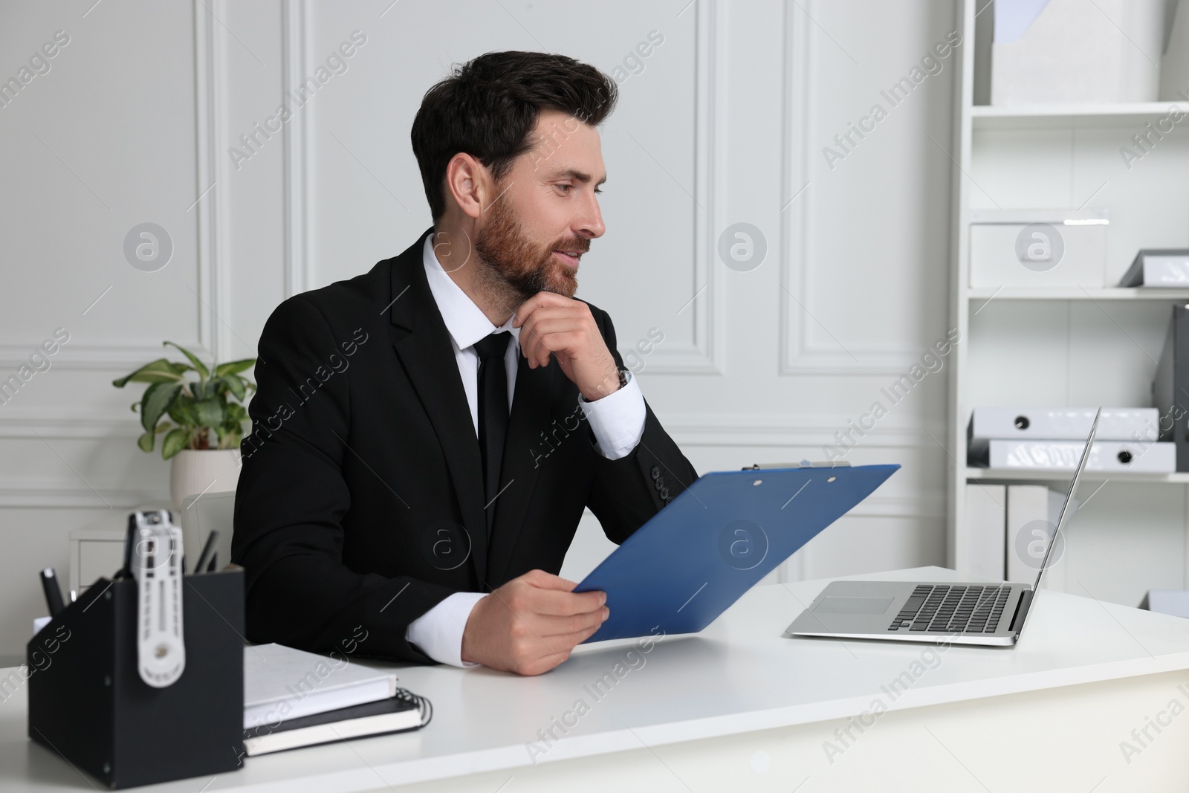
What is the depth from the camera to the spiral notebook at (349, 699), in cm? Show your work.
Edges: (243, 723), (429, 702)
Real span parallel to the image plane ≈ 15.4 cm
Span in pixels = √((429 - 243)² + (723 - 702)²) = 187 px
Focal length ≈ 1010 px
Distance = focal length · real span / span in pixels = 1010 · 15.4 / 187 = 83.2 cm
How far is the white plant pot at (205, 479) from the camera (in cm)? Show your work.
Edges: (170, 479), (238, 479)
Real span parallel to the image plane ≈ 17.9 cm
Span in pixels = 238 - 170 = 68 px
Distance = focal length · real span / span in pixels = 1010 · 17.9 / 68 = 265.9 cm
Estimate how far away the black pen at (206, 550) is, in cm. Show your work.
Edges: (217, 530), (198, 574)
Real span parallel to the image plane ≈ 3.5 cm
Span in pixels = √((217 - 198)² + (574 - 530)²) = 48 px
Distance = focal length · real span / span in pixels = 1010 · 3.5 / 48 = 73.6 cm
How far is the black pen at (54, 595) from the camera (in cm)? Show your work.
Edges: (46, 567), (58, 614)
Real span parallel to the image plane ≈ 3.9 cm
Span in pixels = √((58 - 46)² + (614 - 567)²) = 49 px
Distance = focal length · real span / span in pixels = 1010 · 3.9 / 49 = 80.4 cm
